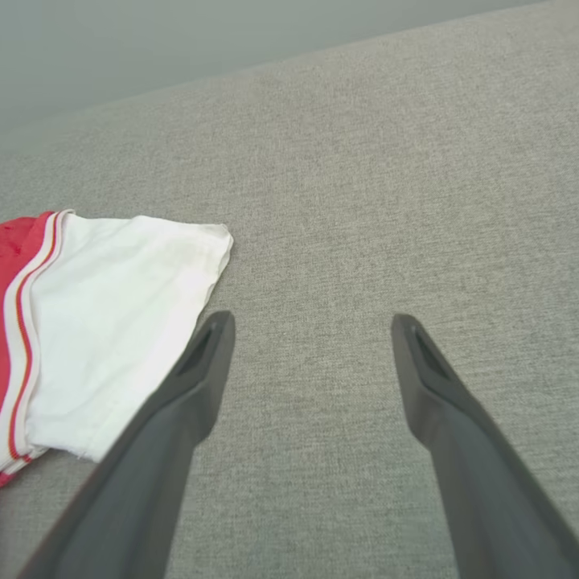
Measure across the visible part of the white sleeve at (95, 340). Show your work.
Physical span ≈ 13.0 cm
Edge pixels: (43, 445), (156, 219)
Apparent span = √((156 - 43)² + (445 - 219)²) = 253 px
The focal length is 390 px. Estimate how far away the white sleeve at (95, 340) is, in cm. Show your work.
Distance = focal length × physical span / apparent span = 390 × 13.0 / 253 = 20.0 cm
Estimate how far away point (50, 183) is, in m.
0.30
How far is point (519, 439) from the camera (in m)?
0.15
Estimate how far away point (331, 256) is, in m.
0.20
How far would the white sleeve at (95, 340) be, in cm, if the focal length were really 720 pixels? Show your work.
Distance = focal length × physical span / apparent span = 720 × 13.0 / 253 = 37.0 cm
